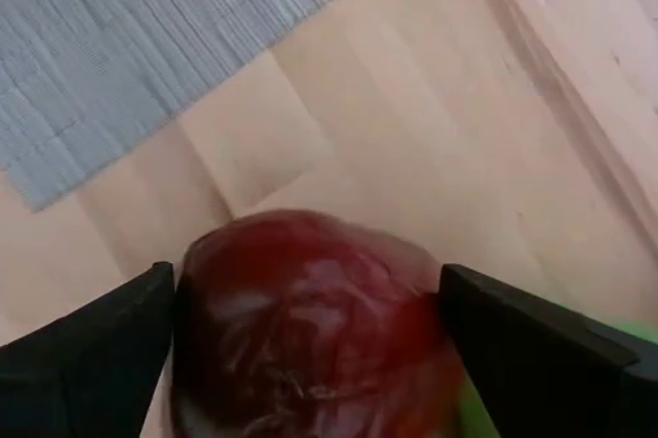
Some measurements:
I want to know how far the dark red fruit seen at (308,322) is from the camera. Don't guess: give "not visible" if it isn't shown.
Approximately 8.8 centimeters.

